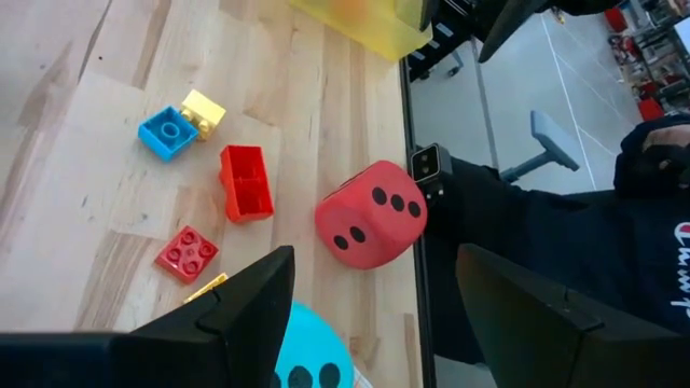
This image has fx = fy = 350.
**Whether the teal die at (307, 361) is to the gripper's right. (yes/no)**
no

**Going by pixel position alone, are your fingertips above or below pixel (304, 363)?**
above

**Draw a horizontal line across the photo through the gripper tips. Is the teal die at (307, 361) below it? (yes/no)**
yes

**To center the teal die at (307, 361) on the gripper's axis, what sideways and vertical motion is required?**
left 3.7 cm and down 12.3 cm

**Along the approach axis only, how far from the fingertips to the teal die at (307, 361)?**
~8.1 cm

